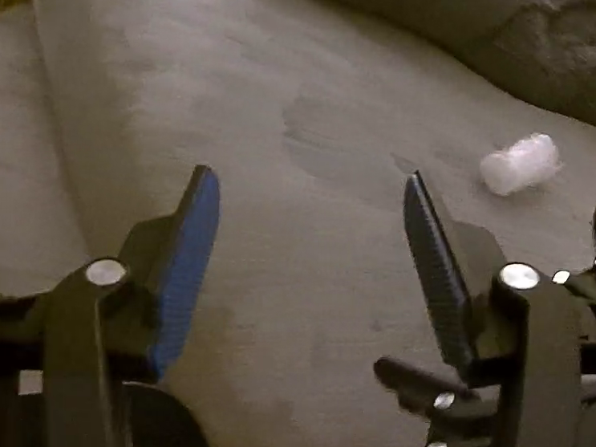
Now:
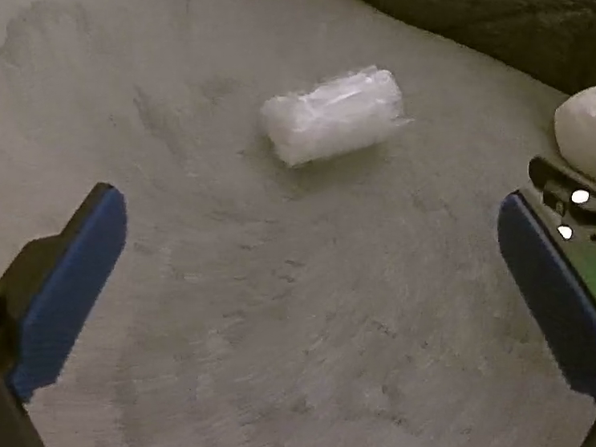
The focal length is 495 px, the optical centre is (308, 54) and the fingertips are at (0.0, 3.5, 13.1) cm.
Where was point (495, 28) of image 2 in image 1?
out of view
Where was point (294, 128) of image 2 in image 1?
[504, 172]
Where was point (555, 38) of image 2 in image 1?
out of view
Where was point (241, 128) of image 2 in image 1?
[466, 176]
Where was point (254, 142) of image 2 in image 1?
[475, 184]
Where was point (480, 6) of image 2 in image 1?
[586, 91]
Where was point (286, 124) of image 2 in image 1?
[498, 170]
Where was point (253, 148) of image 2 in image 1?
[475, 188]
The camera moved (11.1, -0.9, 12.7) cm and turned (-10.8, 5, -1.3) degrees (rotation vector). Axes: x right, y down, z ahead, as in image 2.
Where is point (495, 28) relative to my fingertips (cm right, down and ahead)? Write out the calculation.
Match in image 1: out of view, so can't triangulate
Depth ≈ 29.9 cm
Right of the camera ≈ 11.9 cm
Down from the camera ≈ -1.6 cm
Offset = (right, down, depth) − fingertips = (11.9, -1.6, 29.9) − (0.0, 3.5, 13.1) = (11.9, -5.1, 16.8) cm
If I closed now, would that point be between the fingertips? no
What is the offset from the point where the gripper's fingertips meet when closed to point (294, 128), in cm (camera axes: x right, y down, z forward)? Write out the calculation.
Match in image 1: (504, 172)
Lens distortion: too large to triangulate
Depth ≈ 20.2 cm
Right of the camera = (x − centre x) × depth ÷ focal length = (294 − 308) × 20.2 ÷ 495 = -0.6 cm
Down from the camera = (y − centre y) × depth ÷ focal length = (128 − 54) × 20.2 ÷ 495 = 3.0 cm
Offset = (right, down, depth) − fingertips = (-0.6, 3.0, 20.2) − (0.0, 3.5, 13.1) = (-0.6, -0.5, 7.1) cm
If I closed now, would that point be between the fingertips? no
